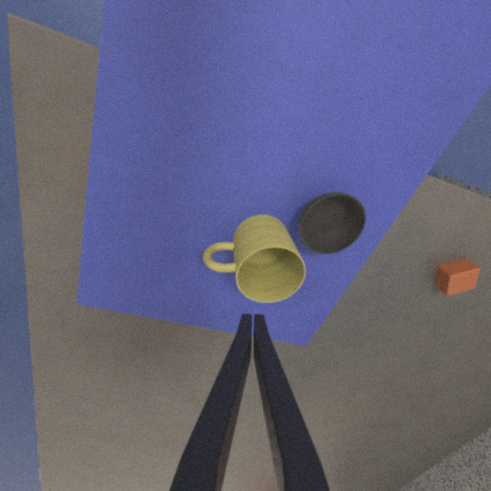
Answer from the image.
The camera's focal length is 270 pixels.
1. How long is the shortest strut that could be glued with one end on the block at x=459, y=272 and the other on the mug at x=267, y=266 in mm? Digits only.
254
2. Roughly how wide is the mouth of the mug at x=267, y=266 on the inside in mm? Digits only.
75
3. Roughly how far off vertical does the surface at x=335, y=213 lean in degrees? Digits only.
90
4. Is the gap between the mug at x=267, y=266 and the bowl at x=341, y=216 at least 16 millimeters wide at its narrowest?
No
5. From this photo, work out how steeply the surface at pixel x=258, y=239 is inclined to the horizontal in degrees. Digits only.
89
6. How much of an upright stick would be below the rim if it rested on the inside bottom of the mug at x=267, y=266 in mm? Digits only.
77
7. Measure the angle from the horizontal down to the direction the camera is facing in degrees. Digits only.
59
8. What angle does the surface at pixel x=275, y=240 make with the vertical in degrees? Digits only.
1
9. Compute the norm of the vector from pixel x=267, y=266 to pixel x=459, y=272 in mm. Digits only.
292
